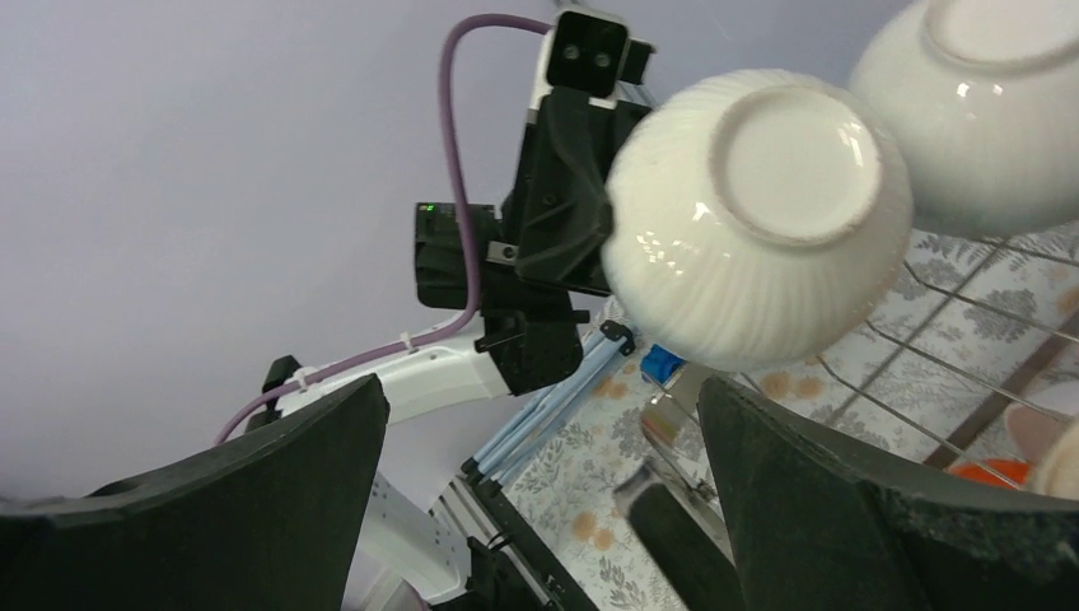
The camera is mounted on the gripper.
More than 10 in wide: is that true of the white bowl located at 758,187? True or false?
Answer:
False
